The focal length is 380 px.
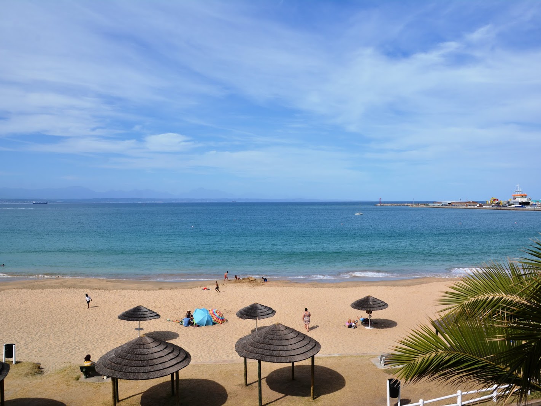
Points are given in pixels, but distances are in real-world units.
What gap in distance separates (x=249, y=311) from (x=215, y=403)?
17.9 ft

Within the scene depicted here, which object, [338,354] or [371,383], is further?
[338,354]

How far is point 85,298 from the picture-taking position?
24.5 metres

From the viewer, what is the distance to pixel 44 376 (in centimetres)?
1223

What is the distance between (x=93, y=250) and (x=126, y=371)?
4332 cm

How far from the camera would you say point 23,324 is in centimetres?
1875

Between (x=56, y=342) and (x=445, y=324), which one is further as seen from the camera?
(x=56, y=342)

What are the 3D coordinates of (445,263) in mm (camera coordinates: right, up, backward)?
(17836, -6155, -38826)

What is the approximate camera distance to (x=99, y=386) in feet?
37.5

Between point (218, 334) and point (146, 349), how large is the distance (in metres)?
8.03

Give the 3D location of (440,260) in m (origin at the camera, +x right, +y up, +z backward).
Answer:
(18.00, -6.10, -40.23)

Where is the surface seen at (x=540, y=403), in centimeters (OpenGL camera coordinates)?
(630, -468, -885)

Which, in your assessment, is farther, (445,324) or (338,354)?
(338,354)

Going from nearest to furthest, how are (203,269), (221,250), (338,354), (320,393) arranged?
(320,393) → (338,354) → (203,269) → (221,250)

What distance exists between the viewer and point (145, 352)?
941cm

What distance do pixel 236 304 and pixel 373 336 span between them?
8.58 metres

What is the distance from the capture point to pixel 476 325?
4293 mm

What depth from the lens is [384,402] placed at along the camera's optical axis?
1015 centimetres

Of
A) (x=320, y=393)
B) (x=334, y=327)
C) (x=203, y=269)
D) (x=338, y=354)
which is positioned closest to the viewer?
(x=320, y=393)

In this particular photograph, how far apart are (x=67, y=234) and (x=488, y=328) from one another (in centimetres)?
7161

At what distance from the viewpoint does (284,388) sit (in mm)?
11274

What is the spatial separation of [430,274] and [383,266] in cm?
484

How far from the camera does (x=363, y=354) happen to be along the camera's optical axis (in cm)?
1399
